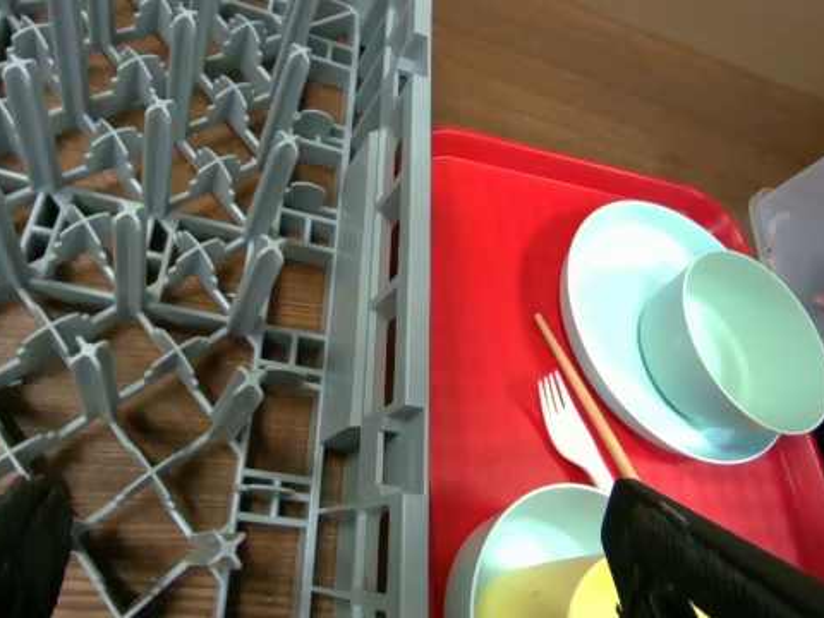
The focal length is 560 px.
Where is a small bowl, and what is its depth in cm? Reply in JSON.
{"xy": [735, 357], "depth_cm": 38.9}
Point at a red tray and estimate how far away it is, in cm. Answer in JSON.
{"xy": [517, 194], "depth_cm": 38.9}
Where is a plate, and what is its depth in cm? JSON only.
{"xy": [639, 241], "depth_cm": 40.1}
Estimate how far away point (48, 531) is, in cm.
8.9
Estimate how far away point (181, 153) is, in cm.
31.3
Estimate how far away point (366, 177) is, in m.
0.286
